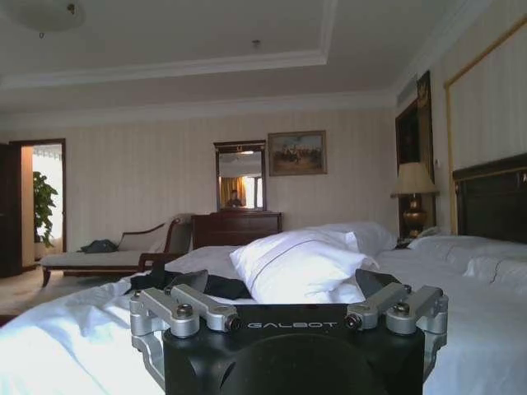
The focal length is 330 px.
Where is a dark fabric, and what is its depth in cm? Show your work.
Pixel: (104, 246)
Edges: (83, 246), (117, 246)
Span in pixels = 117 − 83 = 34 px
Real span ≈ 43.4 cm
Distance from the camera = focal length × real span ÷ span in pixels = 330 × 43.4 ÷ 34 = 421.2 cm
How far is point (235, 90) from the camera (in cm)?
405.5
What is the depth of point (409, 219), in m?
2.97
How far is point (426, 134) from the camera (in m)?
3.17
